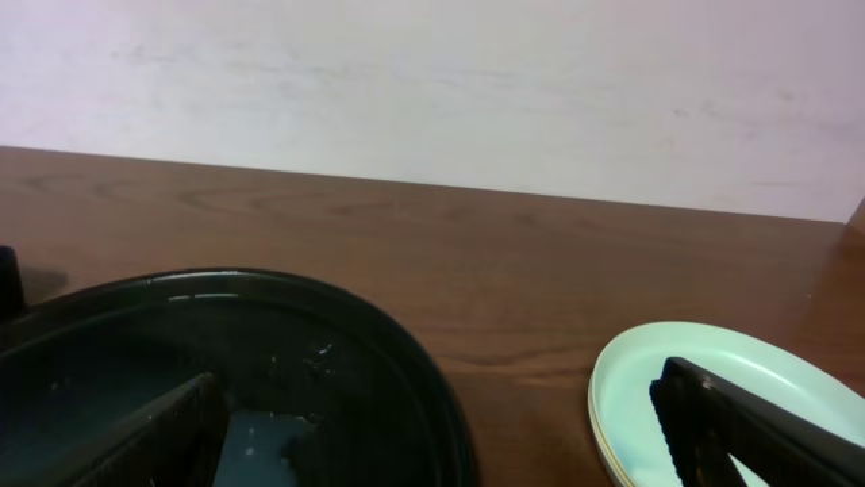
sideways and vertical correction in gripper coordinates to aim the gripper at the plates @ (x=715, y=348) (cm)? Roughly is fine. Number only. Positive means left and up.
-21, -14
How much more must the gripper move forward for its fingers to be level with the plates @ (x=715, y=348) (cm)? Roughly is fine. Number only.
19
